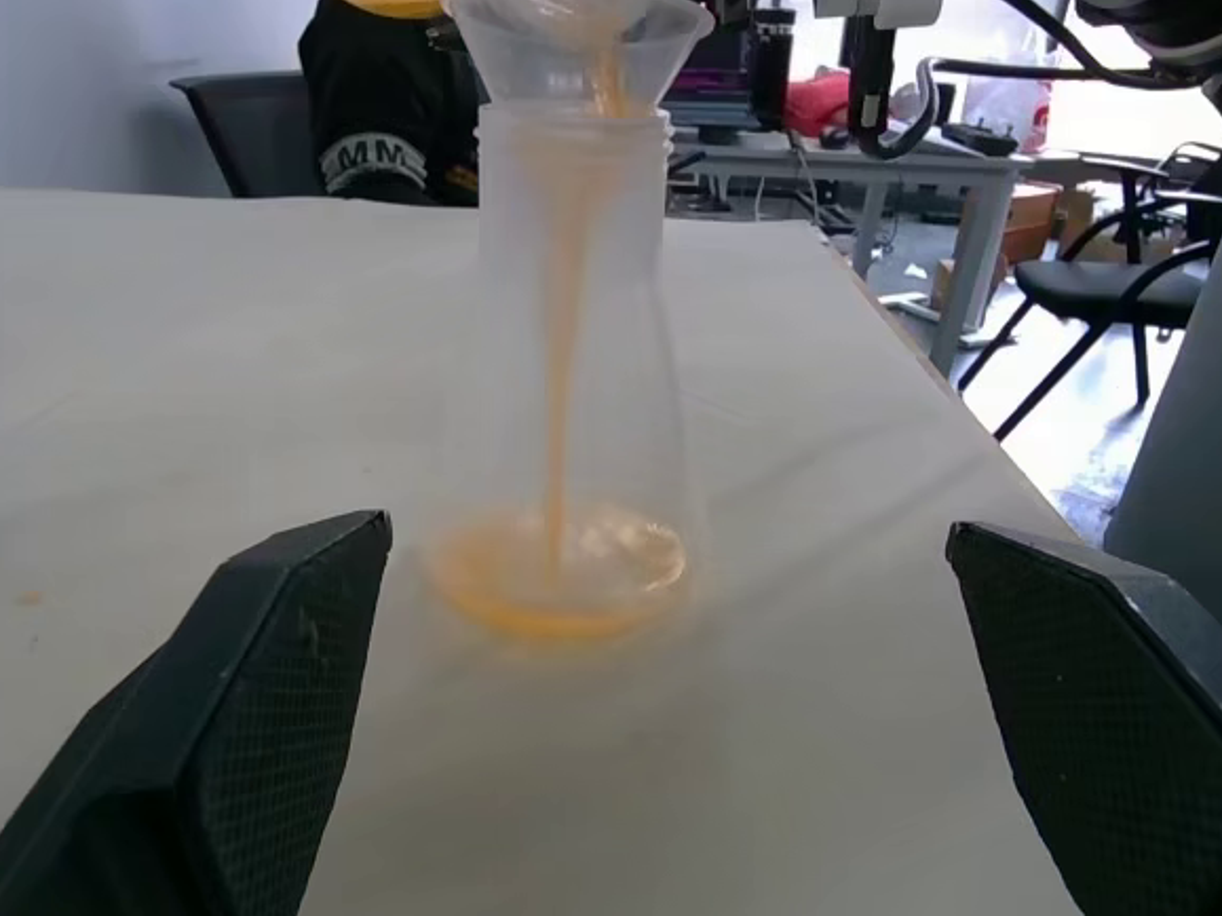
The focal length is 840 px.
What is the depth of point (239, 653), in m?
0.064
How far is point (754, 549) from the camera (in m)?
0.279
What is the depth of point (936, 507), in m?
0.314
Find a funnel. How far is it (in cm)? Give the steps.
Pixel: (585, 30)
Edges: (469, 49), (691, 49)
Size in pixels = 691 - 469 = 222 px
Physical size ≈ 4.6 cm
Distance from the camera = focal length × physical size / size in pixels = 840 × 4.6 / 222 = 17.4 cm
